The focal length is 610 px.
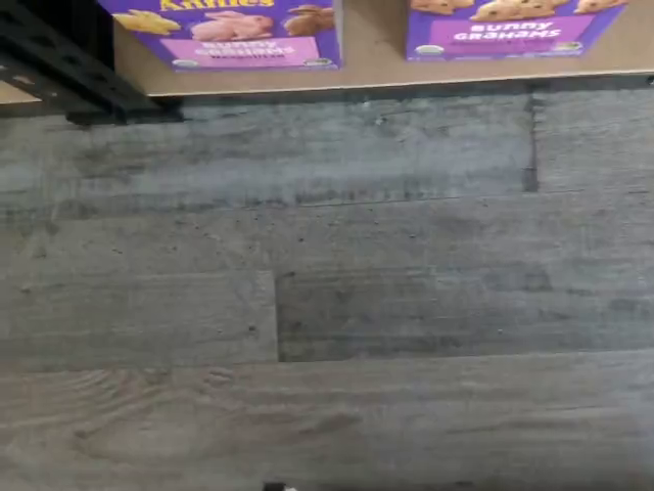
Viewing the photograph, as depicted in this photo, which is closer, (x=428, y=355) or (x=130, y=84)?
(x=130, y=84)

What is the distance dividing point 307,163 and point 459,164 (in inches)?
5.46

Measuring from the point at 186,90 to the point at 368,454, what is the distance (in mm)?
351

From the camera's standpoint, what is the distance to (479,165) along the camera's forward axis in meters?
0.555

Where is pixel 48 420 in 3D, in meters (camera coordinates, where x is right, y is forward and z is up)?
(-0.269, 0.580, -0.153)

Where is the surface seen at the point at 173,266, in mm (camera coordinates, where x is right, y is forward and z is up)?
(-152, 575, -9)

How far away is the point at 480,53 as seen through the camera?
0.470 m

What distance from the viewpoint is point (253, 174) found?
1.877ft

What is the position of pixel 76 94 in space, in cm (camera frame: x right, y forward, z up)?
(-20.7, 49.6, 12.9)

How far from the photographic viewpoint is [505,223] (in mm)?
551

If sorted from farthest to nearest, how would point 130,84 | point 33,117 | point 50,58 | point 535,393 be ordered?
point 33,117 > point 535,393 > point 130,84 > point 50,58

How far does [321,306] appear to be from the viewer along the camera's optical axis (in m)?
0.562

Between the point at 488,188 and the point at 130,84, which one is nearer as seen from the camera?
the point at 130,84

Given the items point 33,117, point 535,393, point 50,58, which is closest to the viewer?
point 50,58

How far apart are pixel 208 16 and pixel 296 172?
0.684ft

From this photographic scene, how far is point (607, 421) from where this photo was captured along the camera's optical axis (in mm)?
538

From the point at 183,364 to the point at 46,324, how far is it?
0.446ft

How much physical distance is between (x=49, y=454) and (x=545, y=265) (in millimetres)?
487

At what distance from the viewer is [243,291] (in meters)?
0.569

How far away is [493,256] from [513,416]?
14.2 cm

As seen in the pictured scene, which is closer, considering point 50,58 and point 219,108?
point 50,58

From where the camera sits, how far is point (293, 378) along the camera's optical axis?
56.3cm

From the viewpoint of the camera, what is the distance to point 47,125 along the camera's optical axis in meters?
0.590
